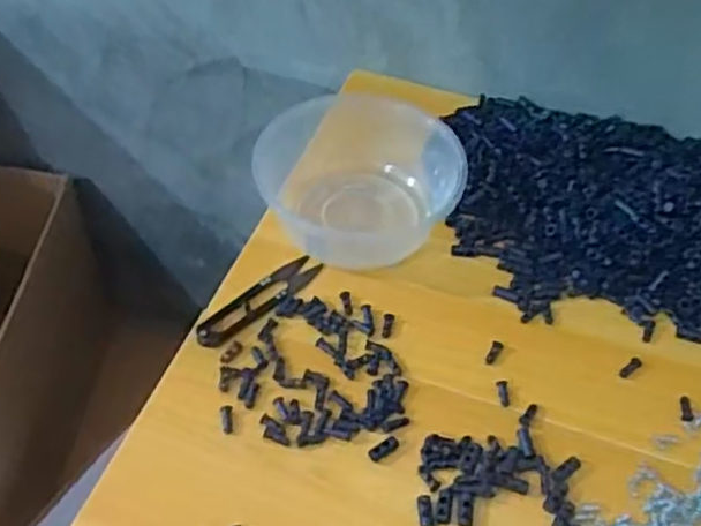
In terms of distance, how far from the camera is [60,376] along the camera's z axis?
1021 millimetres

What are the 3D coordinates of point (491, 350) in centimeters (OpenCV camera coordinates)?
(9.1, 5.6, 51.8)

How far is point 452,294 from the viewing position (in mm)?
546

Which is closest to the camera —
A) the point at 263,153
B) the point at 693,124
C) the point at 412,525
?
the point at 412,525

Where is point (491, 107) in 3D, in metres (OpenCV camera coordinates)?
(0.117, -0.129, 0.665)

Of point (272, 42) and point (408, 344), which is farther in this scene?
point (272, 42)

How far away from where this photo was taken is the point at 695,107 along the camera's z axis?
63.1 cm

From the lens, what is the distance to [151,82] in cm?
82.0

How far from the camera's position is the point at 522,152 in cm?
62.2

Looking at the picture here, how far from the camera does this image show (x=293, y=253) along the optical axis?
566mm

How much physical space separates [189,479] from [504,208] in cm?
29.5

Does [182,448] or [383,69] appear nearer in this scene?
[182,448]

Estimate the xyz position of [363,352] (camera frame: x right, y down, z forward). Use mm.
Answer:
(8, 57, 512)

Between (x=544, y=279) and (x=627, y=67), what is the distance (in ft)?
0.68

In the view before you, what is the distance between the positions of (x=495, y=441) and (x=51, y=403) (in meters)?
0.72

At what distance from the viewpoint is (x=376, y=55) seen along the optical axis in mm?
699

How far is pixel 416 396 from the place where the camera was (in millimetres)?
492

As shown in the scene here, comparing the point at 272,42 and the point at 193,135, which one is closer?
the point at 272,42

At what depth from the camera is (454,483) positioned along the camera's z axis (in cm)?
45.4

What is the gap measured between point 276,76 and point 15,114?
0.37 m

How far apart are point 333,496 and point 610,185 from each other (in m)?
0.31

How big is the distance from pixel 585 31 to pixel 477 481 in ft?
1.22

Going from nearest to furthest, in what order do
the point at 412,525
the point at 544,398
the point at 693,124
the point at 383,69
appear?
the point at 412,525 → the point at 544,398 → the point at 693,124 → the point at 383,69
